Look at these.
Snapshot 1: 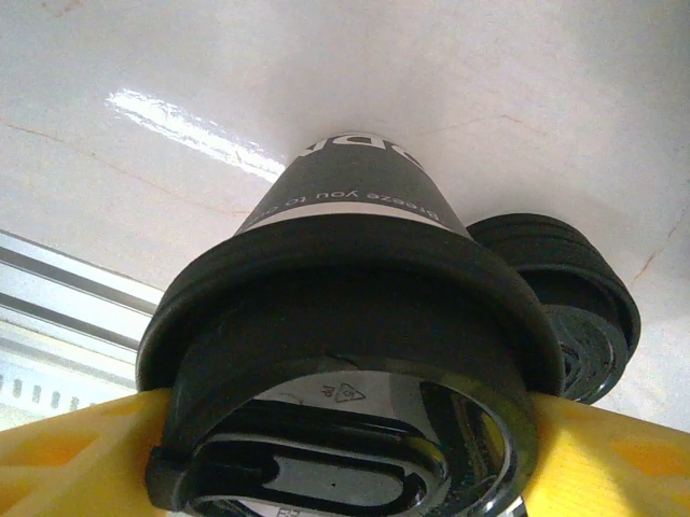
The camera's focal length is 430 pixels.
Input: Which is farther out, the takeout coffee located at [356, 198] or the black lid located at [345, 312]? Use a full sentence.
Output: In terms of distance to the camera, between the takeout coffee located at [356, 198] and the black lid located at [345, 312] the larger belongs to the takeout coffee.
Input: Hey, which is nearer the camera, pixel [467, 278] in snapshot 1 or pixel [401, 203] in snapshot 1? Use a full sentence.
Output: For pixel [467, 278] in snapshot 1 versus pixel [401, 203] in snapshot 1, closer to the camera is pixel [467, 278] in snapshot 1.
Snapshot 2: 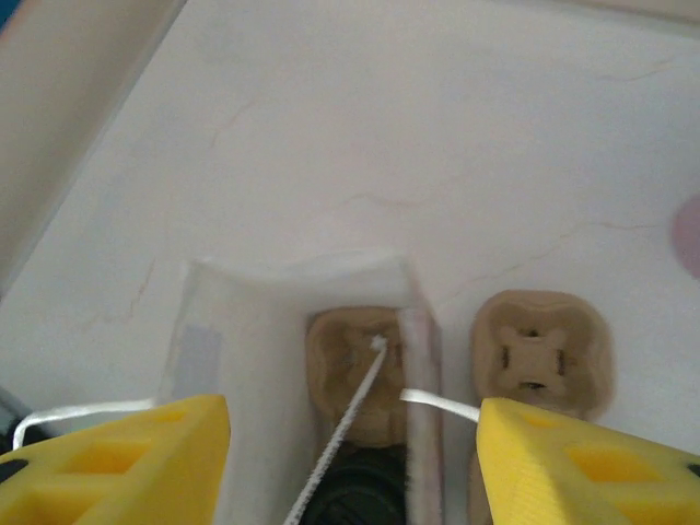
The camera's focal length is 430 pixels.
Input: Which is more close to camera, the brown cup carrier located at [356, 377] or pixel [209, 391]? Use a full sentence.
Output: Checking the brown cup carrier located at [356, 377] against pixel [209, 391], the one with less depth is pixel [209, 391].
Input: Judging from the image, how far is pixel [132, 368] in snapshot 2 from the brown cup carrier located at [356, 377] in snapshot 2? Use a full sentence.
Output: Pixel [132, 368] in snapshot 2 and the brown cup carrier located at [356, 377] in snapshot 2 are 28.7 cm apart.
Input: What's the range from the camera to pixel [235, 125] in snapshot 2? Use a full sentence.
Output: Pixel [235, 125] in snapshot 2 sits 57.1 cm from the camera.
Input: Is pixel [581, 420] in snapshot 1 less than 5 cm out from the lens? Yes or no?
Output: No
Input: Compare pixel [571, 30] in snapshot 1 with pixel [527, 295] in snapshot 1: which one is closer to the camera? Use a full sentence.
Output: Of pixel [571, 30] in snapshot 1 and pixel [527, 295] in snapshot 1, the shallower in depth is pixel [527, 295] in snapshot 1.
